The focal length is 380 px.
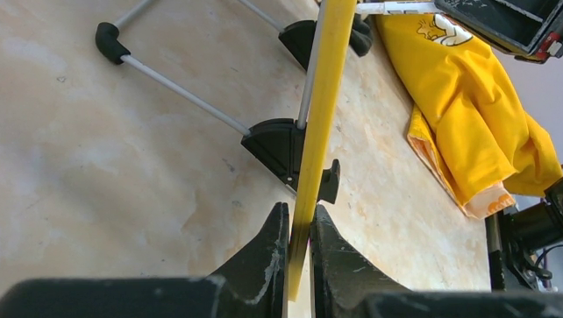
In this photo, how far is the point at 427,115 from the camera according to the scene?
52.5 cm

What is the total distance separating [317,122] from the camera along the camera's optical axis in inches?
3.93

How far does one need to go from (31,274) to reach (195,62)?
0.167m

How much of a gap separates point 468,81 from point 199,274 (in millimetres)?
480

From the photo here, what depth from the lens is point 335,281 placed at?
0.260 ft

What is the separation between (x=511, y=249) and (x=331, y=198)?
1.288 ft

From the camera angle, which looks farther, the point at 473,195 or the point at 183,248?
the point at 473,195

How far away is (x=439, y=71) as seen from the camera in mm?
511

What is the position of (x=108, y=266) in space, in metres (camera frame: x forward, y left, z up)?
(0.158, 0.071, -0.044)

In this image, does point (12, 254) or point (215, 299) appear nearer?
point (215, 299)

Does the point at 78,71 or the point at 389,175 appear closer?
the point at 78,71

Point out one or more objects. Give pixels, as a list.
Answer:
- thin wire prop [176,90]

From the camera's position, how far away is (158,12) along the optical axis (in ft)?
0.864

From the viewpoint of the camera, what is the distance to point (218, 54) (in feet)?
0.939

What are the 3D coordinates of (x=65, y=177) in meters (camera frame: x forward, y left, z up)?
(0.165, 0.092, -0.008)

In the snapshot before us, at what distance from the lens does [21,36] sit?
18.5 cm

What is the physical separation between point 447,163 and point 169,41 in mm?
388

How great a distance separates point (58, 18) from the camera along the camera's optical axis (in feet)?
0.670
